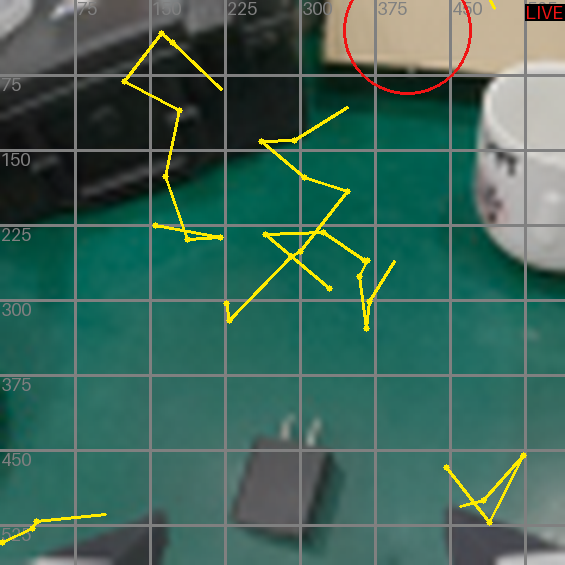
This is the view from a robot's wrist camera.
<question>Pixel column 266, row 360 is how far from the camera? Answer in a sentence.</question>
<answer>The distance from the camera to pixel column 266, row 360 is 0.284 metres.</answer>
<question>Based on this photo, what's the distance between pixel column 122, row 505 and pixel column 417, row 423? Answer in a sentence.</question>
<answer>The direct distance between pixel column 122, row 505 and pixel column 417, row 423 works out to 0.148 metres.</answer>
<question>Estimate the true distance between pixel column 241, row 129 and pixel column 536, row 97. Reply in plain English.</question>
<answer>Straight-line distance, pixel column 241, row 129 to pixel column 536, row 97: 0.195 metres.</answer>
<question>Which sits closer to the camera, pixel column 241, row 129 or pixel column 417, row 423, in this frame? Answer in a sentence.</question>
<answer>Looking at pixel column 241, row 129 and pixel column 417, row 423, what sits nearer the lens is pixel column 417, row 423.</answer>
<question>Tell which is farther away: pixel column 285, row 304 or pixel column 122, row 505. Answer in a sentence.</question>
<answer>Comparing how far pixel column 285, row 304 and pixel column 122, row 505 are from the camera, the farther is pixel column 285, row 304.</answer>
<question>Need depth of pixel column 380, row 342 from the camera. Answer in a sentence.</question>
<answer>The range from the camera to pixel column 380, row 342 is 0.276 metres.</answer>
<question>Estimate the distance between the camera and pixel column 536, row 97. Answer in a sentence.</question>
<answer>From the lens, pixel column 536, row 97 is about 0.263 metres away.</answer>
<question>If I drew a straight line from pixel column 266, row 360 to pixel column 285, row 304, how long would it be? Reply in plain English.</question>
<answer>Straight-line distance, pixel column 266, row 360 to pixel column 285, row 304: 0.036 metres.</answer>
